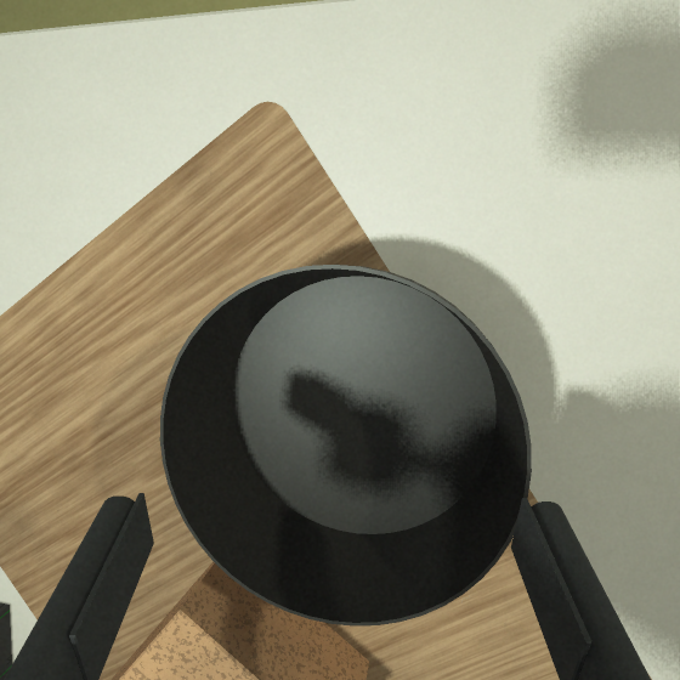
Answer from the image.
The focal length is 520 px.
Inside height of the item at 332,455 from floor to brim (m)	0.05
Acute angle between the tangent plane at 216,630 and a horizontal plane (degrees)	90
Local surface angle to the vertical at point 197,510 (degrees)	2
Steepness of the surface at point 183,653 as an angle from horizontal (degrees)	0
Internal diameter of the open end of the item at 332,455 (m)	0.12
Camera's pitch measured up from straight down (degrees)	15
